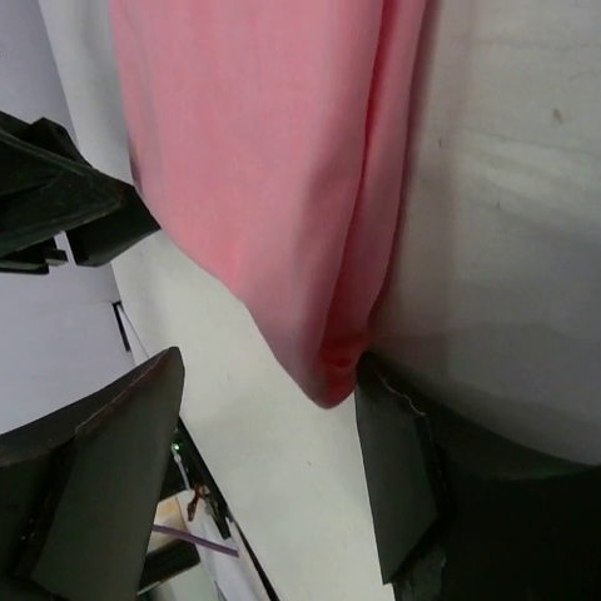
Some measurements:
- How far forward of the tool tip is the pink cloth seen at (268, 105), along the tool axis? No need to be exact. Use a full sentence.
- The forward distance from the fingertips along the gripper's axis to the pink cloth seen at (268, 105) is 3 centimeters.
